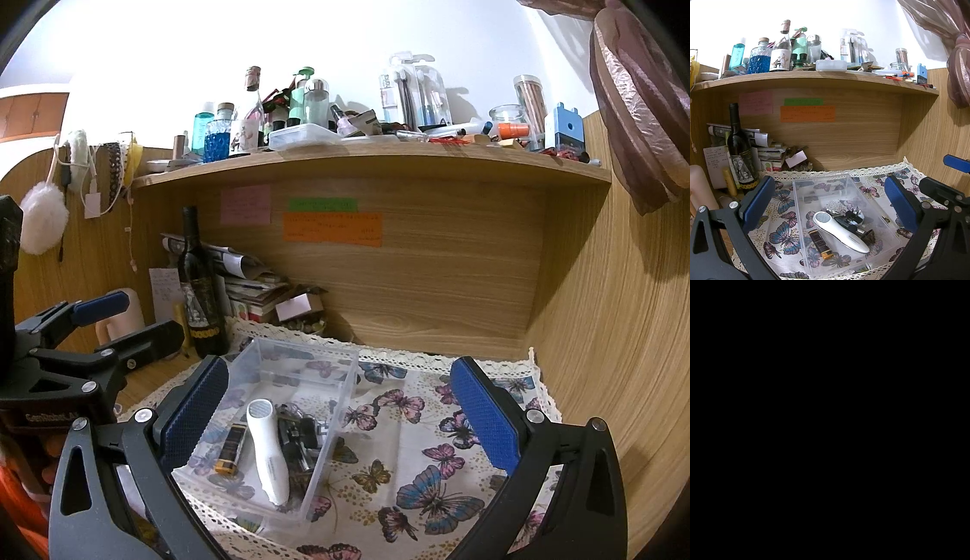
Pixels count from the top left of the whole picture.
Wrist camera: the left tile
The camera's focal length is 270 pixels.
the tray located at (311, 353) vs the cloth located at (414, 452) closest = The cloth
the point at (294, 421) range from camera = 28.9 cm
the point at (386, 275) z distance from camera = 50.6 cm
